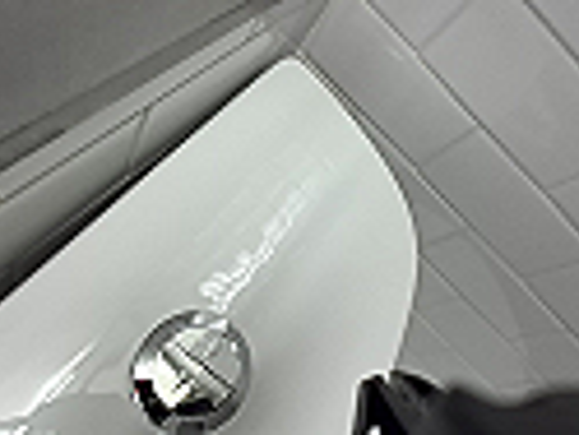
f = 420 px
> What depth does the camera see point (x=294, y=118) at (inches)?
12.5 inches
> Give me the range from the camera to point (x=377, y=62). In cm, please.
35.0 centimeters
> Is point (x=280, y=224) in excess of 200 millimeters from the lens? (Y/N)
Y
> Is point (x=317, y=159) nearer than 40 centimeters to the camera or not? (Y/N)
Y
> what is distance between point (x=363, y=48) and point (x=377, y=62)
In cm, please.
1.7 centimeters
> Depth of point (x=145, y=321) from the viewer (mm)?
217 millimeters
